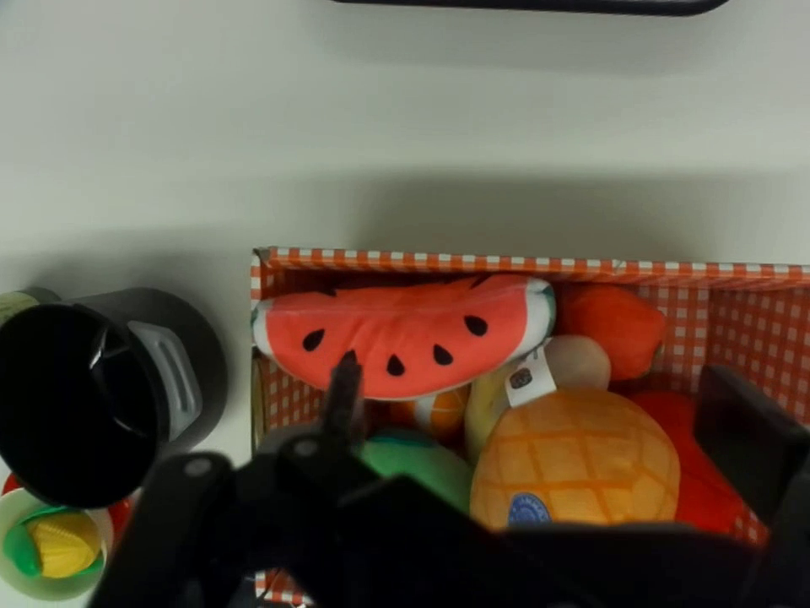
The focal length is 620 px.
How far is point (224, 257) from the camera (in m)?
0.39
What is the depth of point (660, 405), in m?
0.32
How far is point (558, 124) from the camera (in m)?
0.34
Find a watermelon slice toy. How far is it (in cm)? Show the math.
Position in the image: (433, 334)
Edge pixels: (264, 354), (551, 328)
Span in pixels = √((551 - 264)² + (354 - 328)²) = 288 px
Actual span ≈ 12.8 cm
Depth = focal length × actual span / span in pixels = 620 × 12.8 / 288 = 27.6 cm
